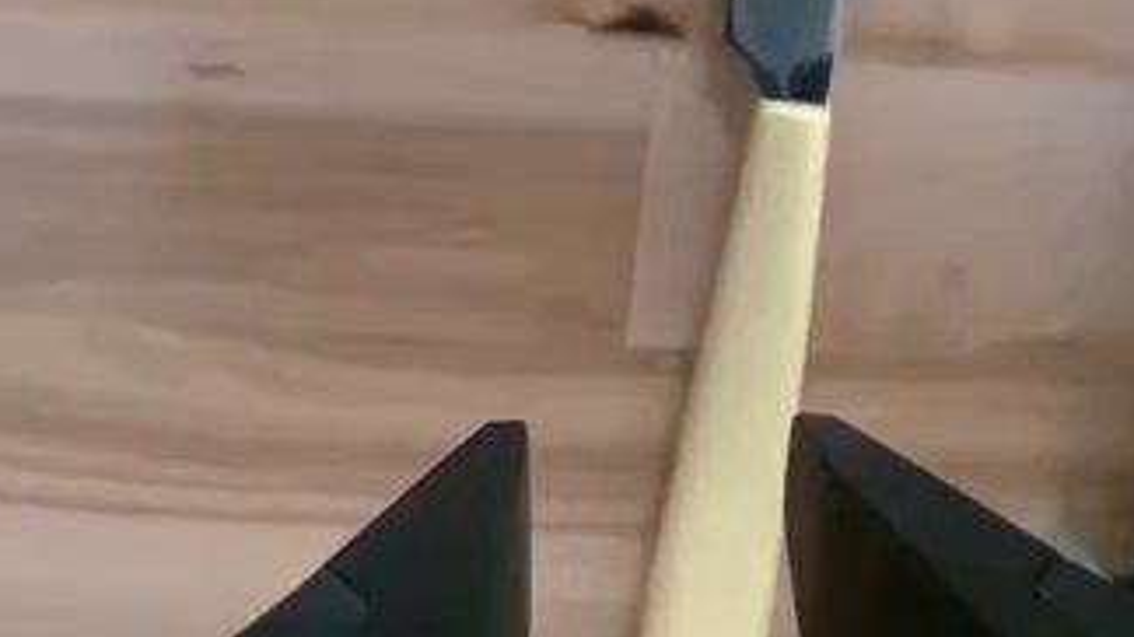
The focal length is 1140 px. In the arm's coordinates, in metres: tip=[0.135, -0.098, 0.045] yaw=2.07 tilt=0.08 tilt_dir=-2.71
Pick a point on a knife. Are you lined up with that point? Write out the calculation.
Knife: pixel (740, 302)
Going straight down, the gripper lands at: (623, 289)
Offset right in the picture: about 0.017 m
Offset up in the picture: about -0.001 m
Picture right, in the arm's axes = (cos(yaw), sin(yaw)) = (cos(2.07), sin(2.07)) = (-0.479, 0.878)
Picture up, in the arm's axes = (-sin(yaw), cos(yaw)) = (-0.878, -0.479)
Move = offset right * picture right + offset up * picture up = 0.017 * (-0.479, 0.878) + (-0.001) * (-0.878, -0.479) = (-0.007, 0.015) m
Goal = tip + move = (0.135, -0.098) + (-0.007, 0.015) = (0.128, -0.083) m
Distance to move = sqrt((-0.007)^2 + 0.015^2) = 0.017 m
Lined up (within 0.02 m)? 0.017 < 0.02, so yes
